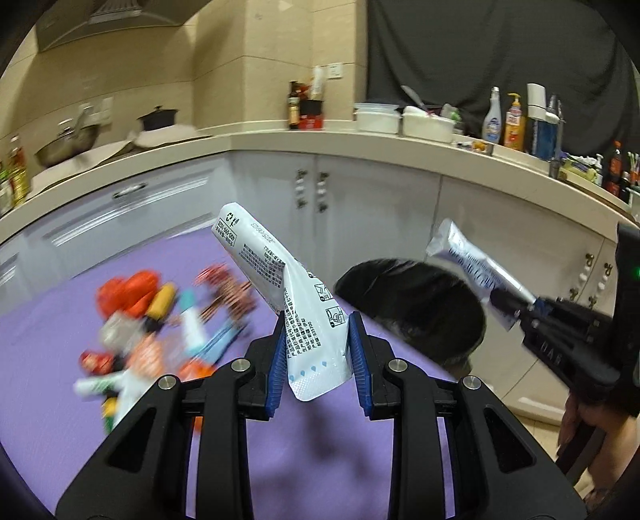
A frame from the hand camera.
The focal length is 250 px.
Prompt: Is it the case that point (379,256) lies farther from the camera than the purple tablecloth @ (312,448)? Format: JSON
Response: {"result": true}

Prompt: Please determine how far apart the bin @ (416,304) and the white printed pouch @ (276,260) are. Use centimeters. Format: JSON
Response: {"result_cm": 46.2}

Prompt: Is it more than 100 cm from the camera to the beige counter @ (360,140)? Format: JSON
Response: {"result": false}

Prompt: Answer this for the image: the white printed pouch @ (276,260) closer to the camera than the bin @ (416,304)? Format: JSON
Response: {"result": true}

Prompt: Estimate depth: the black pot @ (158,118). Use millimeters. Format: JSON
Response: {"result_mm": 729}

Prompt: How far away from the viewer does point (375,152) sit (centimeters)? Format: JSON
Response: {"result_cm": 51.6}

